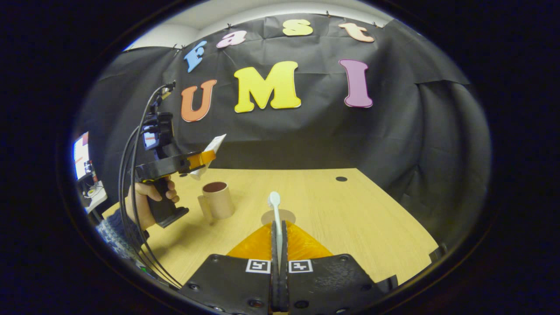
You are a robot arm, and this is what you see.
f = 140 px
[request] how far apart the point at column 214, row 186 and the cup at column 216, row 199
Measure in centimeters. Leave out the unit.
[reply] 5.8
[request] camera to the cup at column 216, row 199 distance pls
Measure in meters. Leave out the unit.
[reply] 0.312
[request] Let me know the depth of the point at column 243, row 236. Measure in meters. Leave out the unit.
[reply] 0.271
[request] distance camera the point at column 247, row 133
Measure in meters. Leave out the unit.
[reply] 0.724
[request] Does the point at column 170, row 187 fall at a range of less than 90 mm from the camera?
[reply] No
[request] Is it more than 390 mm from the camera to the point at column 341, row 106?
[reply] Yes
